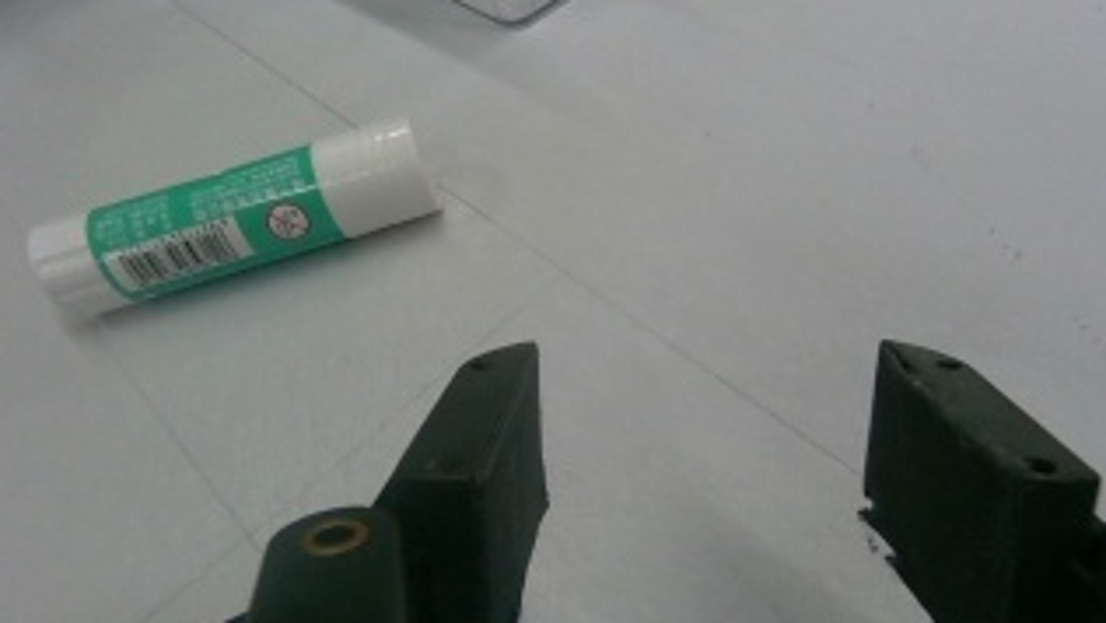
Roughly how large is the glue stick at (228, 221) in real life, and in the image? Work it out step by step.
True size: about 9.4 cm
Opposite edges: (40, 279), (418, 164)
Apparent size = sqrt((418 - 40)^2 + (279 - 164)^2) = 395 px
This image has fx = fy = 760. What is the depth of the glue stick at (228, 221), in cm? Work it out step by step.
Distance from the camera = focal length * true size / apparent size = 760 * 9.4 / 395 = 18.1 cm
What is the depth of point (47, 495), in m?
0.170
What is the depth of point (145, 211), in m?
0.184
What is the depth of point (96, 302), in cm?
18.8
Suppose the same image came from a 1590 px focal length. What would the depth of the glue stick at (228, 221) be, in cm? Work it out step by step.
Distance from the camera = focal length * true size / apparent size = 1590 * 9.4 / 395 = 37.8 cm
